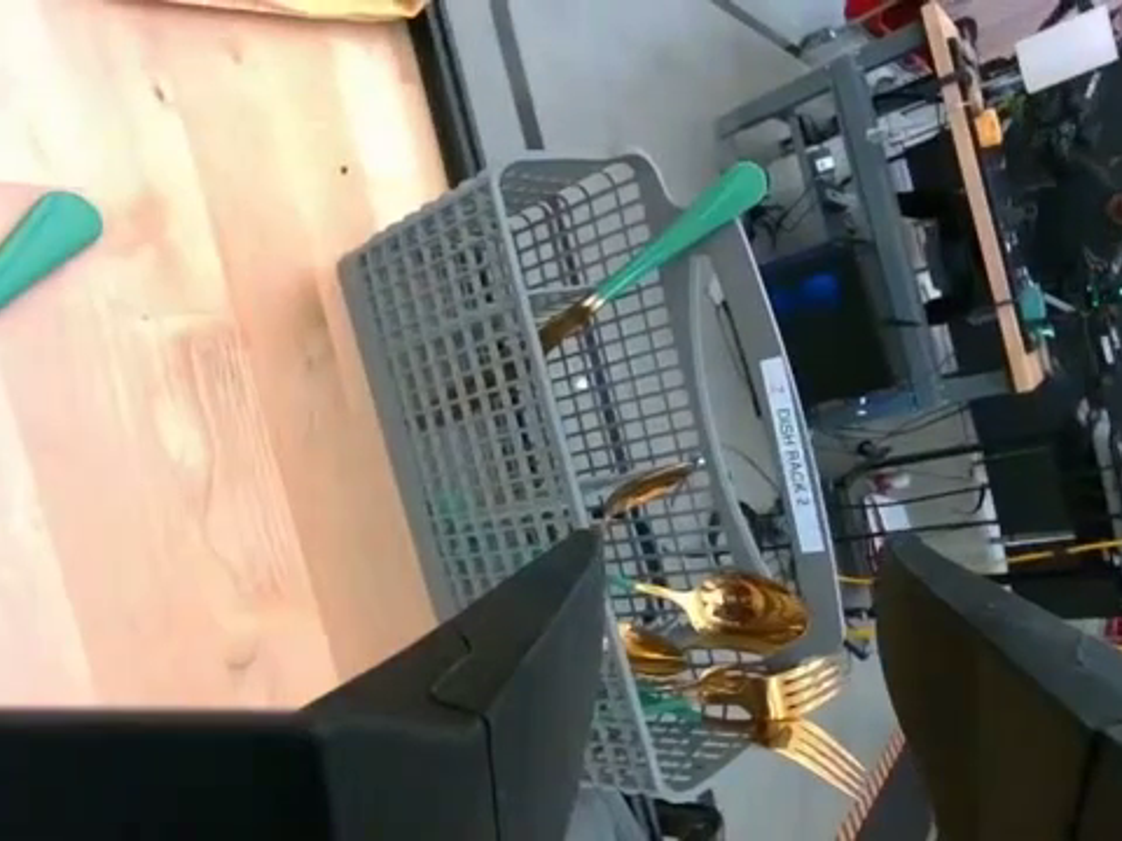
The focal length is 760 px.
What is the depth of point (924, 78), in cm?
266.6
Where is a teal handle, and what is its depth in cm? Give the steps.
Pixel: (739, 188)
Edges: (611, 300), (763, 169)
Apparent size = sqrt((763 - 611)^2 + (300 - 169)^2) = 201 px
Physical size ≈ 10.0 cm
Depth = focal length * physical size / apparent size = 760 * 10.0 / 201 = 37.8 cm
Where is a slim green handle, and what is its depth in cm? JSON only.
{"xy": [59, 230], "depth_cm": 31.1}
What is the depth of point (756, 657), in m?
0.382
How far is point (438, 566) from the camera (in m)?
0.413
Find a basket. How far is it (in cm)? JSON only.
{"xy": [520, 431], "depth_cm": 36.3}
